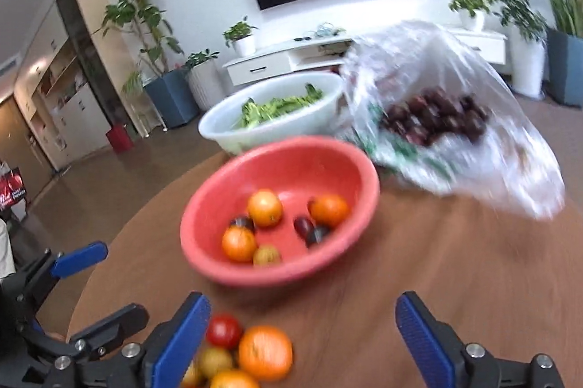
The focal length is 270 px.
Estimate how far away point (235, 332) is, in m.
0.203
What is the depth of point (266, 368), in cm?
17.2
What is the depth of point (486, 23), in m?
1.141
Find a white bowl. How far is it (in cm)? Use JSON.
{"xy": [314, 119], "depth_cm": 33.7}
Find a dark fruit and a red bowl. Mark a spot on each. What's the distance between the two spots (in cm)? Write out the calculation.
Dark fruit: pixel (319, 233), depth ≈ 25.1 cm
Red bowl: pixel (302, 167), depth ≈ 32.2 cm
Difference across the image ≈ 7.7 cm
Depth difference = 32.2 - 25.1 = 7.1 cm
Straight-line distance = √(difference across the image² + depth difference²) = √(7.7² + 7.1²) = 10.5 cm
